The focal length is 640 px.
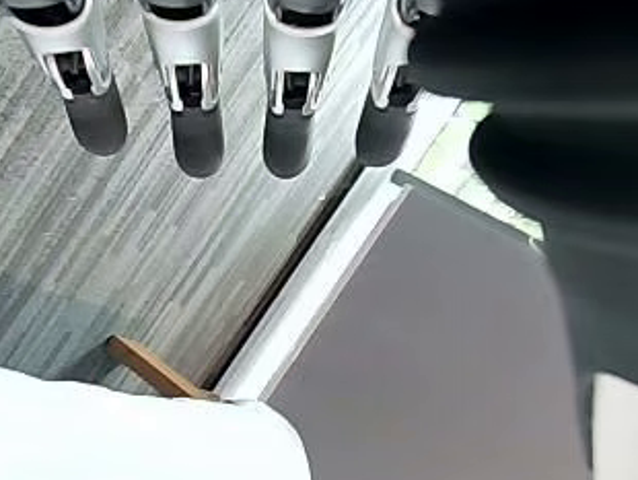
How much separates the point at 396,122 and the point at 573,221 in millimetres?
105

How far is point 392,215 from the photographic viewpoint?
160.4 cm

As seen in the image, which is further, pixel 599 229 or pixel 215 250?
pixel 215 250

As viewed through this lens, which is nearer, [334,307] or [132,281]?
[132,281]

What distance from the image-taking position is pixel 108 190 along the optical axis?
1.060m

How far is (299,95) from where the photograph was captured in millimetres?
168

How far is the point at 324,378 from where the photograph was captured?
1529 mm

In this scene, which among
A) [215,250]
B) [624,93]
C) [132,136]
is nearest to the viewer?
[624,93]

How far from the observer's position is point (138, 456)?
19.85 inches

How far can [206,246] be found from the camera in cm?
133.0

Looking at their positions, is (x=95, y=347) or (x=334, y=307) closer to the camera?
(x=95, y=347)

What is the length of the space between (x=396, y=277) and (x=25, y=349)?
2.795 feet

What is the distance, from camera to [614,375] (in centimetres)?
7.9

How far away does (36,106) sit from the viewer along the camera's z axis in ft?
2.945

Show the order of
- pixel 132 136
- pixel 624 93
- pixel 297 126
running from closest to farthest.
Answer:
pixel 624 93 < pixel 297 126 < pixel 132 136

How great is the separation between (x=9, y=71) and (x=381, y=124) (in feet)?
2.701

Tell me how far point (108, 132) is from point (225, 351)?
145.0cm

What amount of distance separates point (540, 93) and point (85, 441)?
18.70 inches

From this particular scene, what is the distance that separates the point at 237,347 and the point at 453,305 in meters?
0.544

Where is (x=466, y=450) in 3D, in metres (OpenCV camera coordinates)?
(0.328, 0.471, 1.421)

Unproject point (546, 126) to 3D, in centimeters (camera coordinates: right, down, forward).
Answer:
(2.3, -1.1, 6.7)

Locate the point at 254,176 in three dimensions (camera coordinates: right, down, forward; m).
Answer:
(-0.136, -0.130, 1.348)

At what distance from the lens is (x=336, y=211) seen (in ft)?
5.284
